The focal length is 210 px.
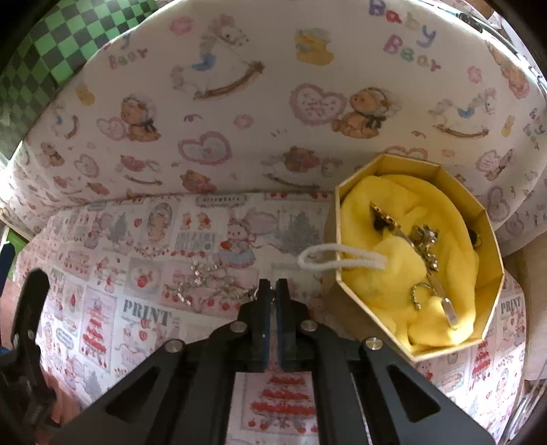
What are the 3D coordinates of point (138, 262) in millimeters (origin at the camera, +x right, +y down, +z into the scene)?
(-112, 26, 149)

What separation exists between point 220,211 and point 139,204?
0.305 feet

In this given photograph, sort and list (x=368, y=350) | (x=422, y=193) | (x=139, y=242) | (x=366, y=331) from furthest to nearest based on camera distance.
1. (x=139, y=242)
2. (x=422, y=193)
3. (x=366, y=331)
4. (x=368, y=350)

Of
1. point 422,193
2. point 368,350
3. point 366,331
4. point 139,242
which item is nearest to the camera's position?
point 368,350

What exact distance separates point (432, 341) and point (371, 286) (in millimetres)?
43

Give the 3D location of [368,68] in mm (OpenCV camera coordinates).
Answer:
(41, -69, 62)

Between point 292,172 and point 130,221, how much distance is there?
0.515 feet

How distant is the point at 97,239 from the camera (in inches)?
6.53

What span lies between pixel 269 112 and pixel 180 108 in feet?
0.162

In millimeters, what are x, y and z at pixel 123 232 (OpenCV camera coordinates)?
(-143, 1, 165)

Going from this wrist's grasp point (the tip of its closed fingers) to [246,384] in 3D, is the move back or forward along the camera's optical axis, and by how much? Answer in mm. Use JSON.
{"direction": "back", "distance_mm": 27}

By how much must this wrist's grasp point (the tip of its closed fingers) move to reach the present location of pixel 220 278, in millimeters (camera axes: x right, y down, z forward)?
(-36, -4, 7)

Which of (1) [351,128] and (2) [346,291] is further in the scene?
(1) [351,128]

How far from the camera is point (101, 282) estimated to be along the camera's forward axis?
144 millimetres

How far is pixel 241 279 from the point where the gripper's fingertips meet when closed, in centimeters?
2.2

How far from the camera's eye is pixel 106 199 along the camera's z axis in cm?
18.4

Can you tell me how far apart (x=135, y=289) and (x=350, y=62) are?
7.93 inches

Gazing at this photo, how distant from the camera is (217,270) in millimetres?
138

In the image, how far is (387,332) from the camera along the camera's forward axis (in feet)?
0.215

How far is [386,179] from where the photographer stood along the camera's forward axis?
0.388 ft

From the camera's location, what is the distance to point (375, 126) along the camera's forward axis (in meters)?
0.095

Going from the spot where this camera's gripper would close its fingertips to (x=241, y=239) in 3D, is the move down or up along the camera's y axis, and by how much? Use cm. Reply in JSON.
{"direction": "up", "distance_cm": 3.0}

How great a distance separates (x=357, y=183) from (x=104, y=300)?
0.223 metres

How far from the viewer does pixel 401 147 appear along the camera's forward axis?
103mm

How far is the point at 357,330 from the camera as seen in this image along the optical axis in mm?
94

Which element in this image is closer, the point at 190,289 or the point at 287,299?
the point at 287,299

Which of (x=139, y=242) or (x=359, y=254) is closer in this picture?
(x=359, y=254)
